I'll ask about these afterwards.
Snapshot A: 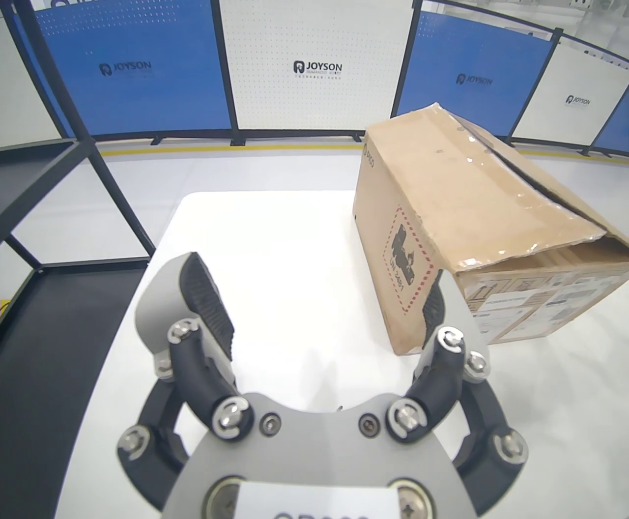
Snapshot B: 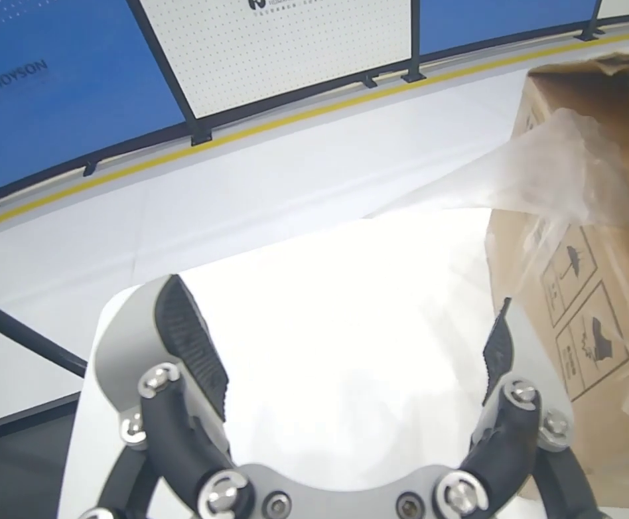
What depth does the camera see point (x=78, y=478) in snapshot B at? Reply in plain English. The z-distance from the camera to point (x=78, y=478) in snapshot B is 25.5cm.
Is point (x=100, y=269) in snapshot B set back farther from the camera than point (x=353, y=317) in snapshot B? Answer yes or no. yes
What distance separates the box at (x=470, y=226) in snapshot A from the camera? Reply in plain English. Measured from the camera, the box at (x=470, y=226) in snapshot A is 19.7cm away.
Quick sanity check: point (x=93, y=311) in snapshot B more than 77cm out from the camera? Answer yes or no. yes
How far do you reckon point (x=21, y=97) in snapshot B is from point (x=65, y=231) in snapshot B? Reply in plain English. Between point (x=21, y=97) in snapshot B and point (x=65, y=231) in snapshot B, the distance is 74.7cm.
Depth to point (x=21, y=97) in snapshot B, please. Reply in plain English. The z-distance from the camera to point (x=21, y=97) in snapshot B is 175.9cm.
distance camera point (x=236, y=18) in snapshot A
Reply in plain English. From the lens, point (x=236, y=18) in snapshot A is about 155.0cm away.
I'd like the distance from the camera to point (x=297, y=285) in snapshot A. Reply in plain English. Relative to the camera, point (x=297, y=285) in snapshot A sits at a depth of 36.0cm.
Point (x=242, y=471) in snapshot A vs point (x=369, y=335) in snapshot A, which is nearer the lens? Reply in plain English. Measured from the camera, the closer of point (x=242, y=471) in snapshot A and point (x=369, y=335) in snapshot A is point (x=242, y=471) in snapshot A.
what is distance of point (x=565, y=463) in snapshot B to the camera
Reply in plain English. The depth of point (x=565, y=463) in snapshot B is 6.6cm.
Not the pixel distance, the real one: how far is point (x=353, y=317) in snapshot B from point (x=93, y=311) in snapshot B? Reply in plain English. The segment joining point (x=353, y=317) in snapshot B and point (x=93, y=311) in snapshot B has a length of 140.0cm.
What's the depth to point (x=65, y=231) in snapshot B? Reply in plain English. Point (x=65, y=231) in snapshot B is at a depth of 177.9cm.
